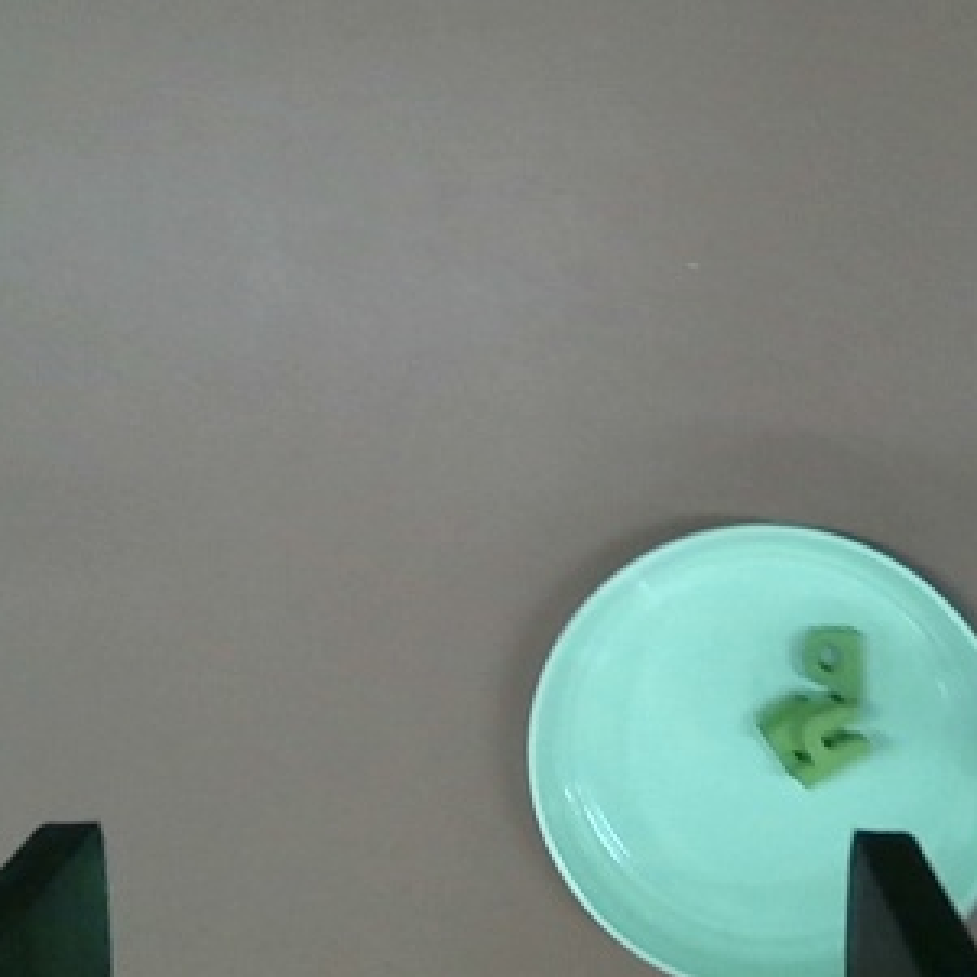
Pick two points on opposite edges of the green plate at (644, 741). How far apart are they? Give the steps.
Actual size ≈ 20.0 cm
Edge pixels: (565, 883), (970, 631)
Size in the image = √((970 - 565)² + (883 - 631)²) = 477 px
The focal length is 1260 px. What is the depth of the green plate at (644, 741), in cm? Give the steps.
Depth = focal length · actual size / size in the image = 1260 · 20.0 / 477 = 52.8 cm
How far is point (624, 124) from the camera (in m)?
0.543
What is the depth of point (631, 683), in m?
0.549
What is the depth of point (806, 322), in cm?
53.7
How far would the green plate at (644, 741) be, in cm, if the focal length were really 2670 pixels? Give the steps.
Depth = focal length · actual size / size in the image = 2670 · 20.0 / 477 = 111.9 cm
